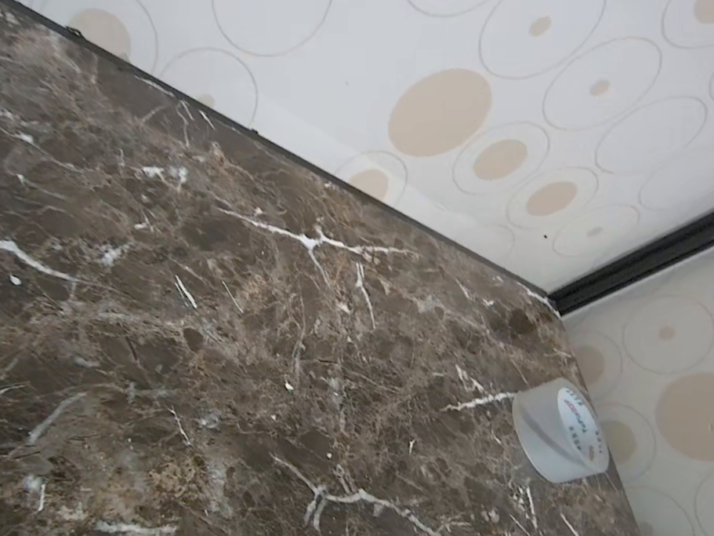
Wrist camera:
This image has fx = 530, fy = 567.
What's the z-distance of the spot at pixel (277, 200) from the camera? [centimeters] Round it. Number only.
50
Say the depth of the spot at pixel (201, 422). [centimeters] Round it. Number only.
32
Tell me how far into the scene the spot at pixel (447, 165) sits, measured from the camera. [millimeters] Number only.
673
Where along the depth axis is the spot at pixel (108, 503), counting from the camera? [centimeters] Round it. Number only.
25
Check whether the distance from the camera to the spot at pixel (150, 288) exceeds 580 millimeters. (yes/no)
no
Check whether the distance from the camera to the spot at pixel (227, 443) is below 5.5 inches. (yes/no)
no
